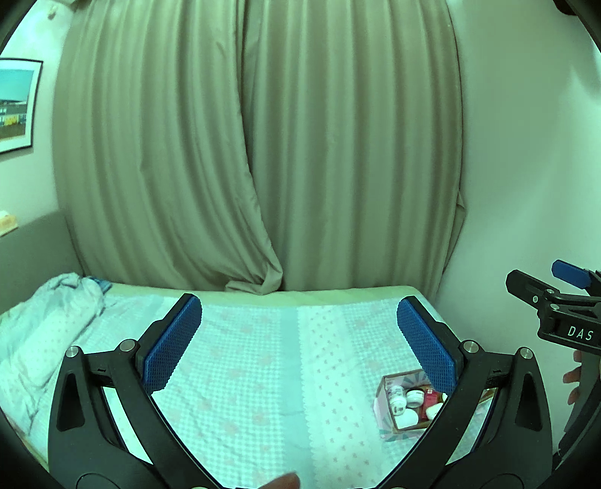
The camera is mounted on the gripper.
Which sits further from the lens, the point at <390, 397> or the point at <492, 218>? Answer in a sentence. My answer is the point at <492, 218>.
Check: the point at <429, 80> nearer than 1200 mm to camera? Yes
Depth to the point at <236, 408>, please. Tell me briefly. Roughly 526 mm.
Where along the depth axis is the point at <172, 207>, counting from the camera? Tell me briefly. Somewhere near 842 mm.
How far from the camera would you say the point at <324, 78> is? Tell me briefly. Maybe 705 mm.
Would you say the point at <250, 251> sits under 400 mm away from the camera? No
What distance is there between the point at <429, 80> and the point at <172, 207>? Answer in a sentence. I'd say 1185 mm.
